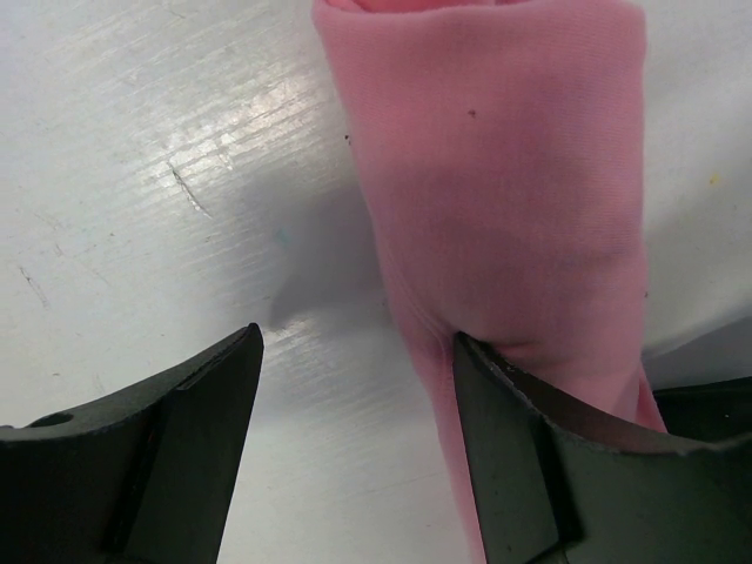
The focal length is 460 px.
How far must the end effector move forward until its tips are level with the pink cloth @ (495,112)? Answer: ~1.7 inches.
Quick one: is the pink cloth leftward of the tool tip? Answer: No.
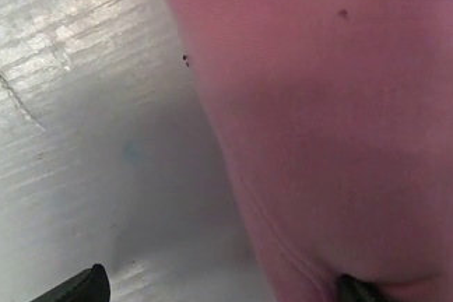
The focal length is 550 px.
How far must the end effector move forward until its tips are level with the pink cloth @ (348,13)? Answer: ~1.7 inches.
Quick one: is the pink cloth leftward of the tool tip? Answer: No.
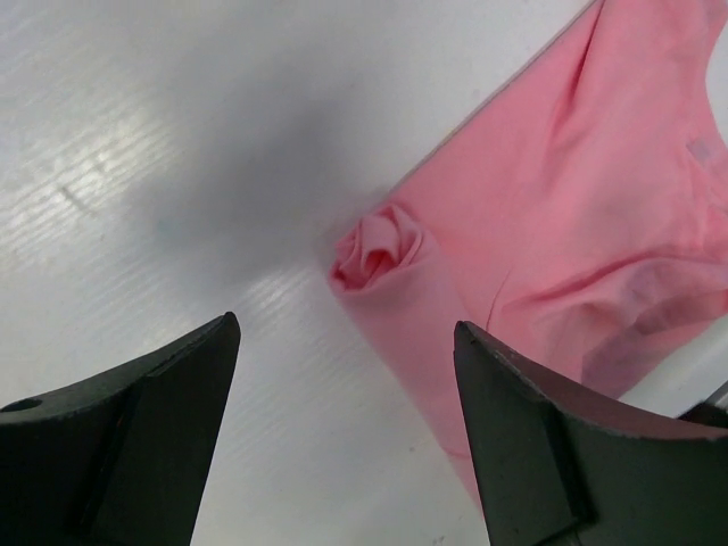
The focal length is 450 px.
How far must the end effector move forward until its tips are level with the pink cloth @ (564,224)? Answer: ~4.2 inches.
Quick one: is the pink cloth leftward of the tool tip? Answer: No.
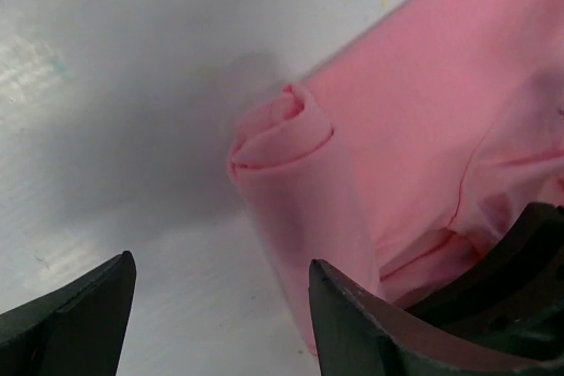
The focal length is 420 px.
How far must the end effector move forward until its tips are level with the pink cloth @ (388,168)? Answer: ~3.1 inches.
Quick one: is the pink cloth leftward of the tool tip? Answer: No.
